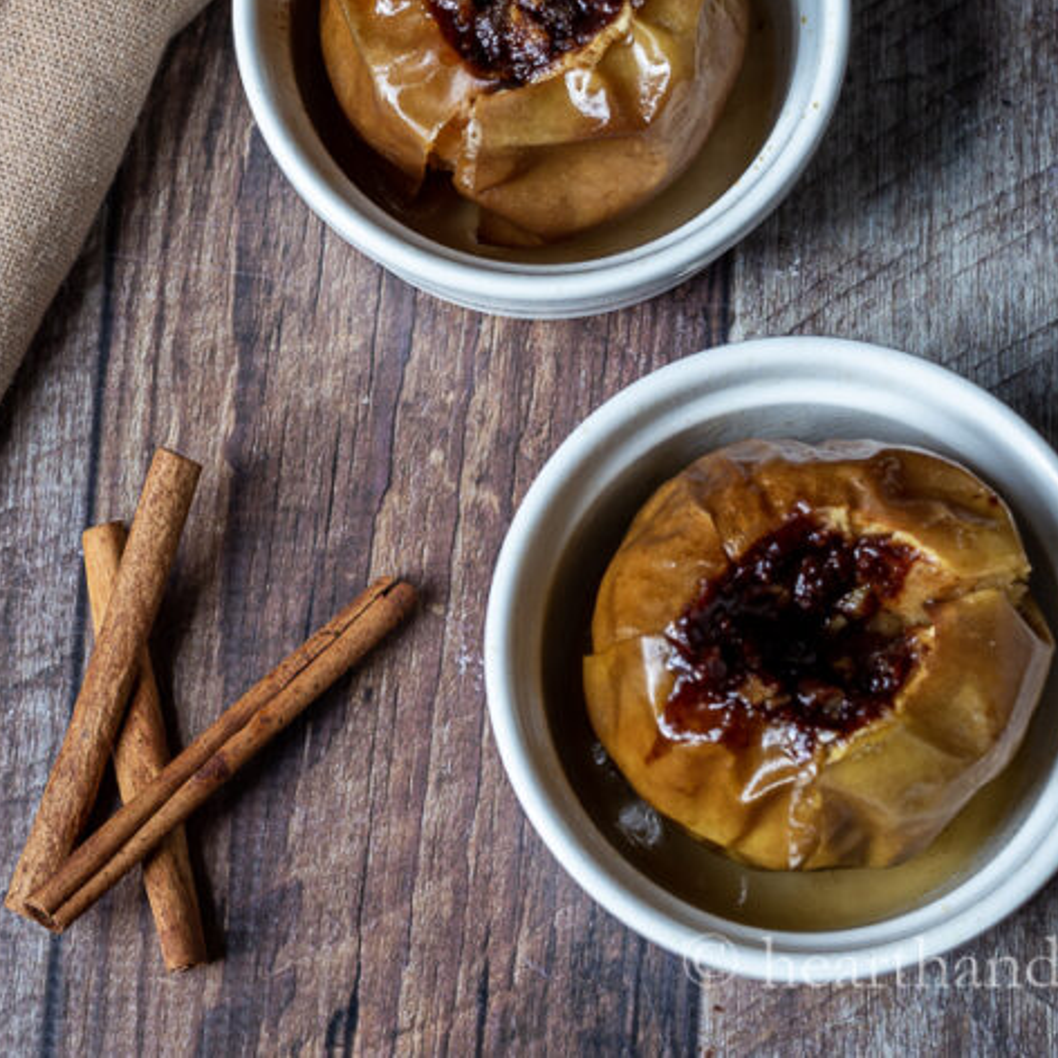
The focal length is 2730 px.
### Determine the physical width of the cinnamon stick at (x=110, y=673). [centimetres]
0.8 cm

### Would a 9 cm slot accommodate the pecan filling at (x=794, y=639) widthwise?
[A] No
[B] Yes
B

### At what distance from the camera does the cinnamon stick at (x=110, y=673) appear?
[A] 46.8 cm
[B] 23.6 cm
A

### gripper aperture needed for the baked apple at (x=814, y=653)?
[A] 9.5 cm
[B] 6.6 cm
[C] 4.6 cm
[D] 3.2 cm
B

